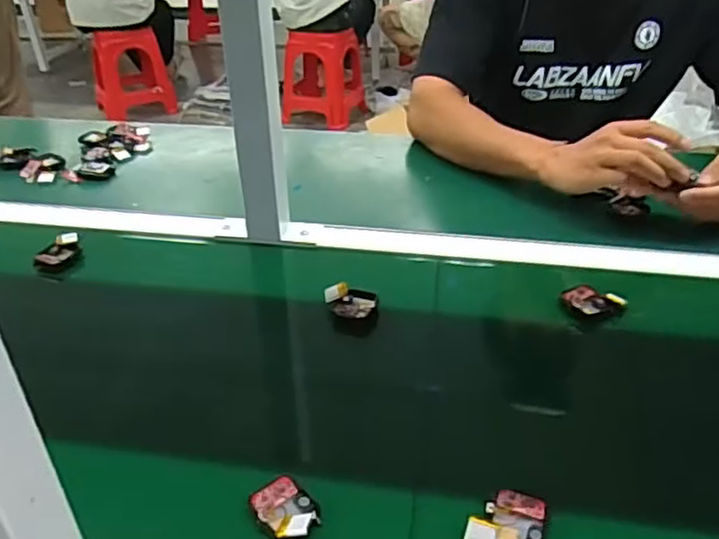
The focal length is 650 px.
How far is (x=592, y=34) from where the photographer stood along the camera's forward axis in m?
0.956

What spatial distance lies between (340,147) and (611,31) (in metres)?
0.429

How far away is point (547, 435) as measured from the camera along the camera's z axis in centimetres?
114.4

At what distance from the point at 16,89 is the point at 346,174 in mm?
1524

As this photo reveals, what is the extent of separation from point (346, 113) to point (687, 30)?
2066 mm

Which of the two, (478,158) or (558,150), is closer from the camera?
(558,150)

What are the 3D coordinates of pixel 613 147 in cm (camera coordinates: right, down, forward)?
(26.8, -12.9, 69.1)

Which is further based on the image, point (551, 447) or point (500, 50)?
point (551, 447)

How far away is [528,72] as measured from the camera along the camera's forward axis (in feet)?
3.244

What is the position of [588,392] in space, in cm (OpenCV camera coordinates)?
(38.8, 20.8, 110.7)

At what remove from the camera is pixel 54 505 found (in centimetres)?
34.5

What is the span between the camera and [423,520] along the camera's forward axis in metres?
0.437

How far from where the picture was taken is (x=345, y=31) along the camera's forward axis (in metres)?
2.808

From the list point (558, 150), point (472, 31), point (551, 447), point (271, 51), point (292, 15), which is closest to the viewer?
point (271, 51)

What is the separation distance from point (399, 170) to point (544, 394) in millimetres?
516

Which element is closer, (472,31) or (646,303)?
(646,303)

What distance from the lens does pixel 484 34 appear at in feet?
3.159

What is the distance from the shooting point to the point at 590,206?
798 mm

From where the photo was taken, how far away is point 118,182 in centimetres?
87.0

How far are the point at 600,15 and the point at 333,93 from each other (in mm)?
2047

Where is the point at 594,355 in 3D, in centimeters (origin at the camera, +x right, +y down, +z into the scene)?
(39.4, 14.4, 109.9)

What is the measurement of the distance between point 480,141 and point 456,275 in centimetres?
37.7

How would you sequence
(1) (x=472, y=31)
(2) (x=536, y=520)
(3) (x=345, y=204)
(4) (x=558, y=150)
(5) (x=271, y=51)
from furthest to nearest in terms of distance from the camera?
(1) (x=472, y=31), (3) (x=345, y=204), (4) (x=558, y=150), (5) (x=271, y=51), (2) (x=536, y=520)
